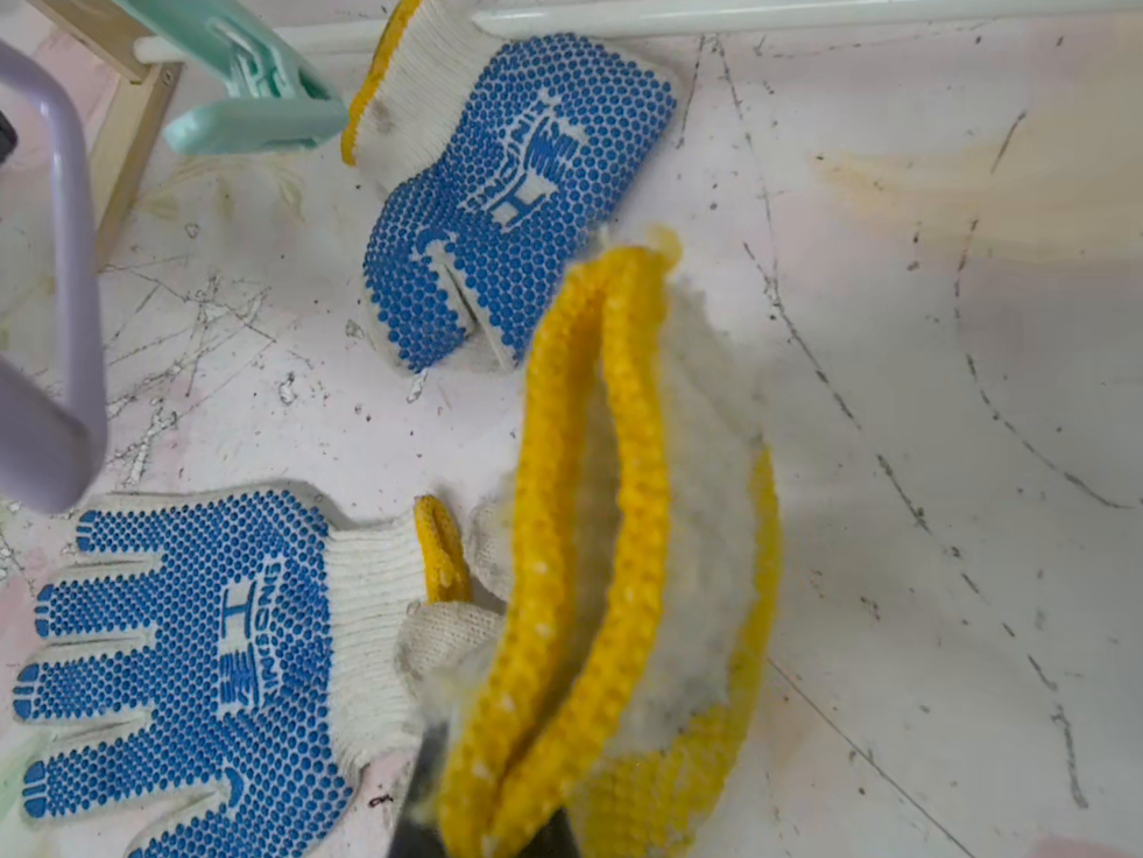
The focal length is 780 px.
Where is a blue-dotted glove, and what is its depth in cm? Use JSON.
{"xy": [505, 134], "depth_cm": 28.0}
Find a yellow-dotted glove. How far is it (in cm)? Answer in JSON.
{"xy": [606, 712], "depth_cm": 7.0}
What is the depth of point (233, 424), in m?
0.33
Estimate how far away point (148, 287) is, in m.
0.39
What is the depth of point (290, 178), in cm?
36.3
